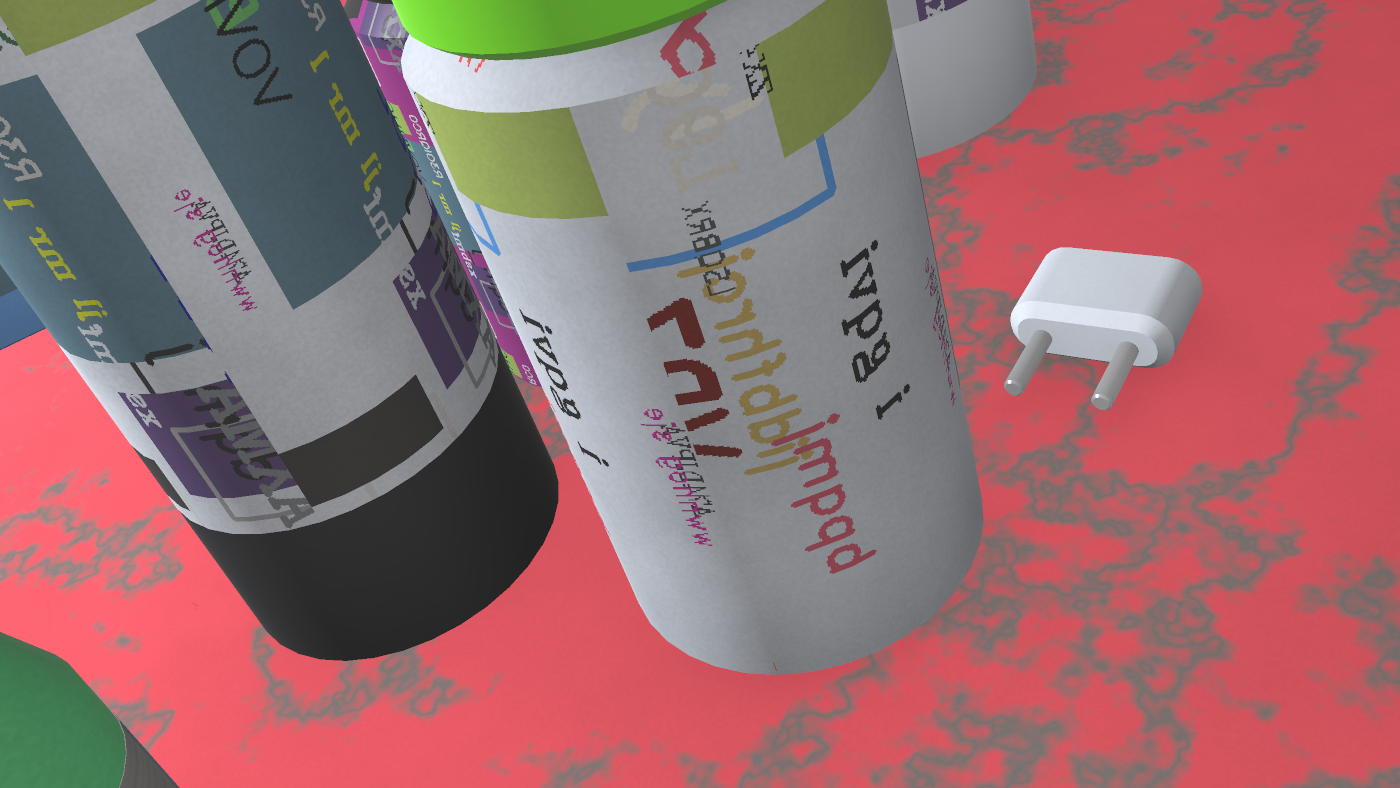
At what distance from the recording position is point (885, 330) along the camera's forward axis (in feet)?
0.68

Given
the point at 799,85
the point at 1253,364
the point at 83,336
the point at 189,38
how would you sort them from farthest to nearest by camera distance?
the point at 1253,364 → the point at 83,336 → the point at 189,38 → the point at 799,85

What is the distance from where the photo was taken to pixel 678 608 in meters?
0.24

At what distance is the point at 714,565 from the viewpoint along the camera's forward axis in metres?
0.23

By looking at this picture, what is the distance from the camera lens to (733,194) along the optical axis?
0.18 metres

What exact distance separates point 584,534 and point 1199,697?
13.3 centimetres

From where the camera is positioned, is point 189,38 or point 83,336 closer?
point 189,38

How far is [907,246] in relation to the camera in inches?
8.17

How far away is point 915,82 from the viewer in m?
0.36

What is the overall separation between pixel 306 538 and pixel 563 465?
72 millimetres

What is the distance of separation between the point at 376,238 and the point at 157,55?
0.168 ft

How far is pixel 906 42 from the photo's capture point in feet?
1.17

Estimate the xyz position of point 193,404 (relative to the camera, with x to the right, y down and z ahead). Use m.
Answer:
(-0.091, 0.002, 0.240)

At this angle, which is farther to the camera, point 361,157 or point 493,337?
point 493,337

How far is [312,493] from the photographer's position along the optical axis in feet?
0.84

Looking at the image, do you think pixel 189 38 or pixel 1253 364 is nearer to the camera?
pixel 189 38

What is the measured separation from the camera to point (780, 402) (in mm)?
204

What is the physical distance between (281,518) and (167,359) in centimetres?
4.1

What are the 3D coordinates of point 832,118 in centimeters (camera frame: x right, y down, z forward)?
(1.8, -3.8, 18.4)

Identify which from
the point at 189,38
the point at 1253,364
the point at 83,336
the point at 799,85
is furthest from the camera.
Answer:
the point at 1253,364

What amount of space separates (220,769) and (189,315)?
0.331ft

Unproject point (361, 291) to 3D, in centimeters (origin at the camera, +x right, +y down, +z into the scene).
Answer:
(-6.2, -1.9, 24.2)

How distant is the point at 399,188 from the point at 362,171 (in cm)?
1.2
